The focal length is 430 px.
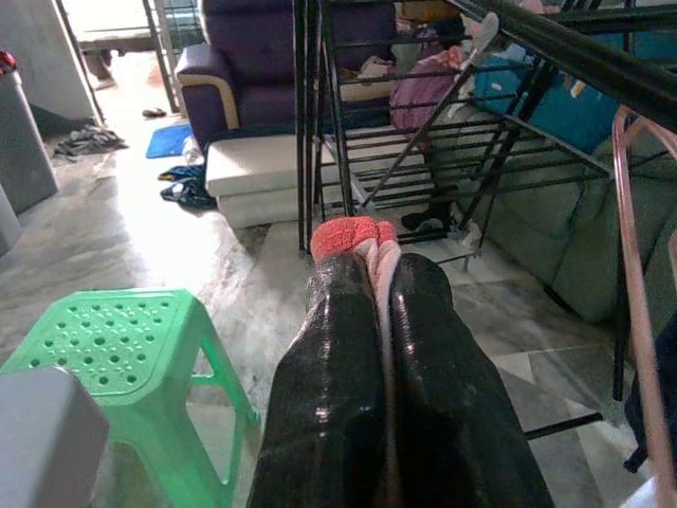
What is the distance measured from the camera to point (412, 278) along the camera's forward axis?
3.14 inches

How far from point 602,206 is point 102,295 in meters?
1.02

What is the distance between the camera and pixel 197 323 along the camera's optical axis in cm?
65.7

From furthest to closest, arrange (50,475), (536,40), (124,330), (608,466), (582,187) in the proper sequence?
(582,187) → (608,466) → (124,330) → (536,40) → (50,475)

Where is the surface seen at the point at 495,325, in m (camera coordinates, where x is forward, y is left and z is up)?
(1.113, -0.387, -0.185)

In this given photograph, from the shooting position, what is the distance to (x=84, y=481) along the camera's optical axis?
19.2 cm

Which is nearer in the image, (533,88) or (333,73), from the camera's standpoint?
(333,73)

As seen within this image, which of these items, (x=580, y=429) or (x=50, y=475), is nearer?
(x=50, y=475)

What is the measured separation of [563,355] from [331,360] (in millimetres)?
1124

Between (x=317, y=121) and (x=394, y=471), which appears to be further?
(x=317, y=121)

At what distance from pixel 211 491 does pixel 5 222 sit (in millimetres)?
1245

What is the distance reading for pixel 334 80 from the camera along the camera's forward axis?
0.66m

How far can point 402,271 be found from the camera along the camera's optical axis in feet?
0.27

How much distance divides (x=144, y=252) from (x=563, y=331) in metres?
1.24

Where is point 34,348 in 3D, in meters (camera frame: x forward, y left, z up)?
(0.584, 0.426, -0.130)

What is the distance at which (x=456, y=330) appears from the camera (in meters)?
0.07

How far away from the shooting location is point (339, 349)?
0.210 feet

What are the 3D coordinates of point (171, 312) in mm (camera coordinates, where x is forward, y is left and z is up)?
(629, 254, -87)

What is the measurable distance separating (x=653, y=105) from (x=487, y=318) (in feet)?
3.31

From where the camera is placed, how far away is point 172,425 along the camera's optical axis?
543mm

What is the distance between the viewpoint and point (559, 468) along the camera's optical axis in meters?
0.82

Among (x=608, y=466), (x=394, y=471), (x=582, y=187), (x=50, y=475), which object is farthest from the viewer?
(x=582, y=187)

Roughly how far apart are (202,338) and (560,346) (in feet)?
2.77
